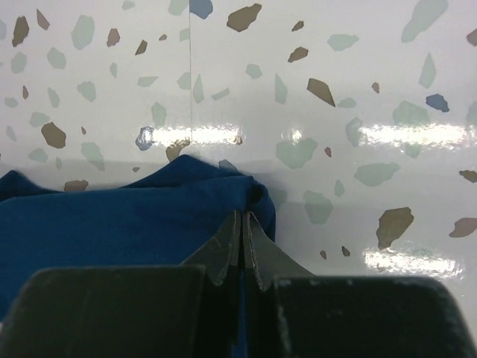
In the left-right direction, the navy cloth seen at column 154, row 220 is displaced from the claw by 50 millimetres to the left.
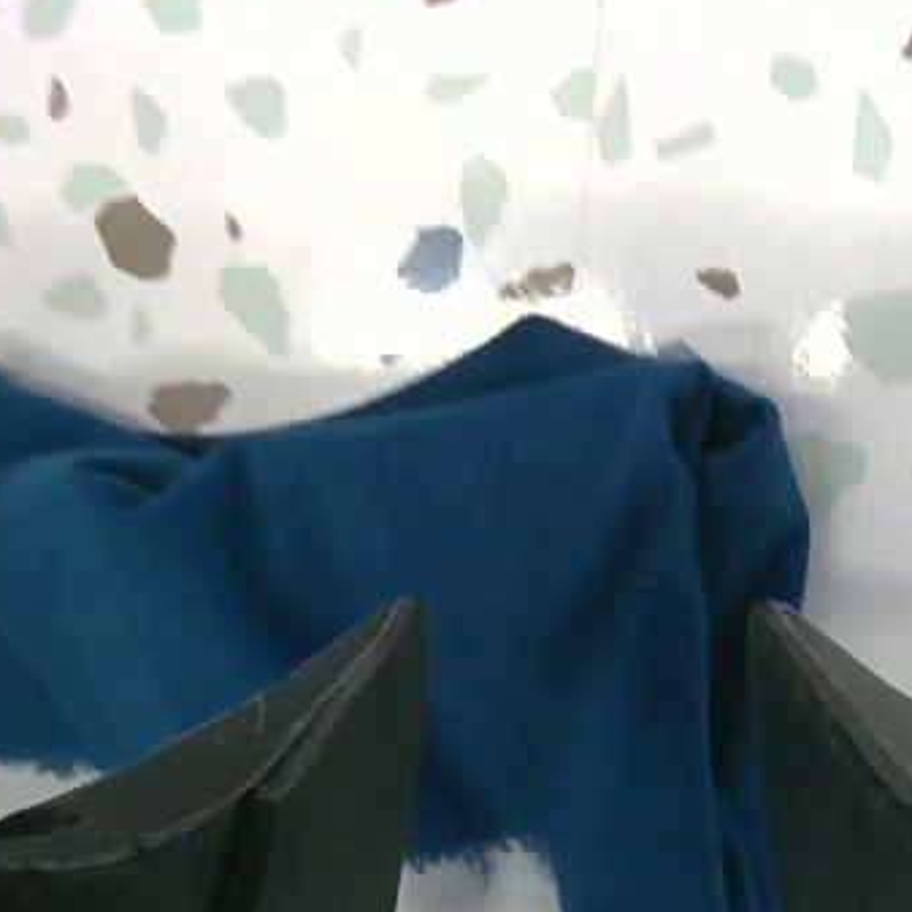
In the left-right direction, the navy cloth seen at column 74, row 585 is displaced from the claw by 91 millimetres to the left.
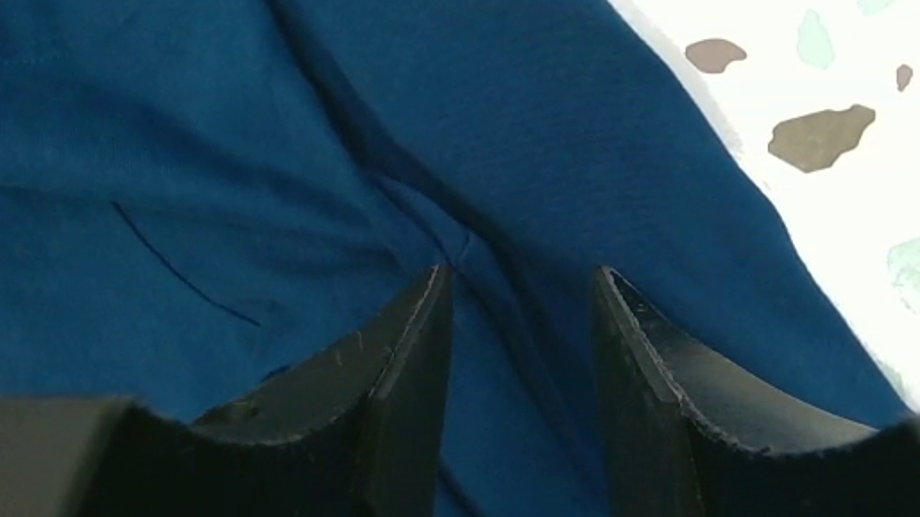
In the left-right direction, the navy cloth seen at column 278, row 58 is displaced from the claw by 60 millimetres to the left.
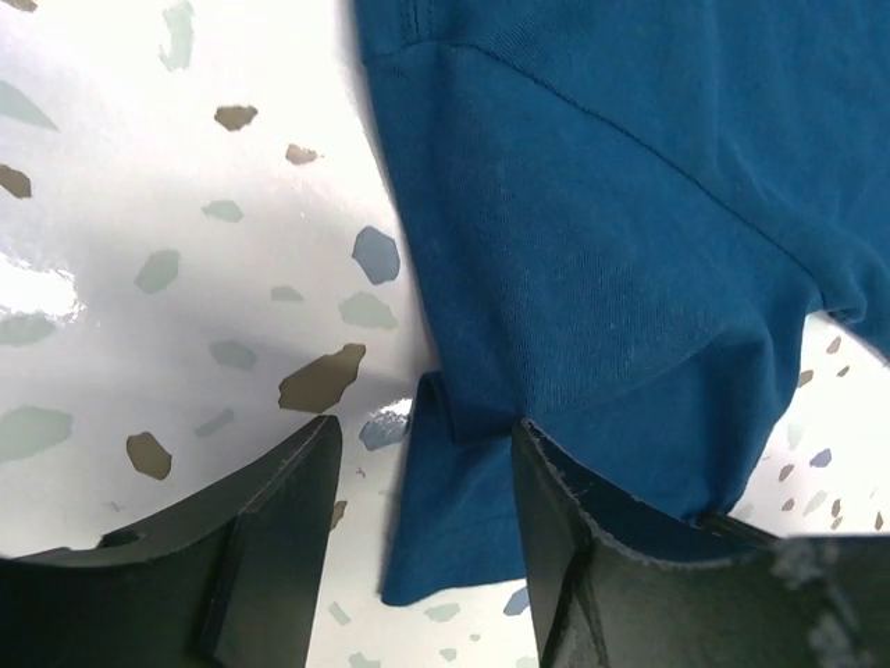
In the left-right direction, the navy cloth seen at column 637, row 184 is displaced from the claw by 67 millimetres to the right.
